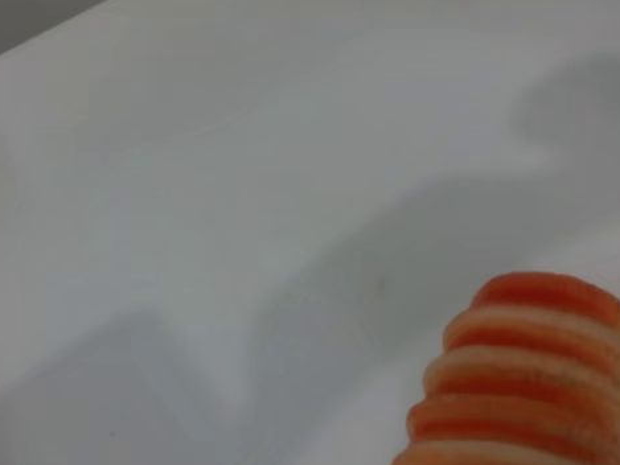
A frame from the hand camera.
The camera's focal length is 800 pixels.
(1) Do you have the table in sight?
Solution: yes
